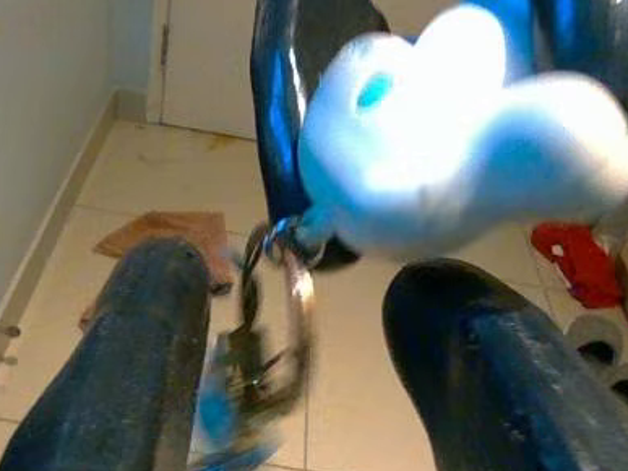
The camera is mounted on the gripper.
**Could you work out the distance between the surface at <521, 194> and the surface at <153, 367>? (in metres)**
About 0.05 m

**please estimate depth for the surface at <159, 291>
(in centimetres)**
About 8 cm

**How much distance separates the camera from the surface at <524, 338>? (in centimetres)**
About 7 cm

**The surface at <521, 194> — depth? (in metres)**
About 0.08 m

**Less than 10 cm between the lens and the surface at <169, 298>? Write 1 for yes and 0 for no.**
1

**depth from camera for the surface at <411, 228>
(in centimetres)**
About 8 cm

